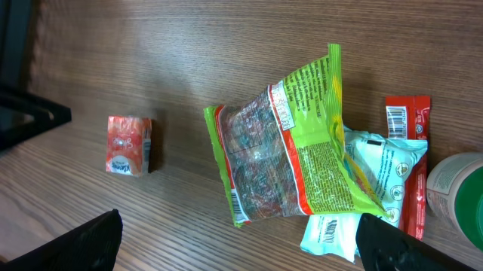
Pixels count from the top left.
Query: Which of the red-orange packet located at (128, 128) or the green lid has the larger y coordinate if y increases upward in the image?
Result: the red-orange packet
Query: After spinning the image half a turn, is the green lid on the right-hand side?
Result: no
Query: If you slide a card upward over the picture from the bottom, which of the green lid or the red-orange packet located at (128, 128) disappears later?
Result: the red-orange packet
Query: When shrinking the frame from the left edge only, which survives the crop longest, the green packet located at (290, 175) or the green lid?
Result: the green lid
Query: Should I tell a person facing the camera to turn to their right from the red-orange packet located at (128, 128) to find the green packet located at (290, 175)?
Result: no
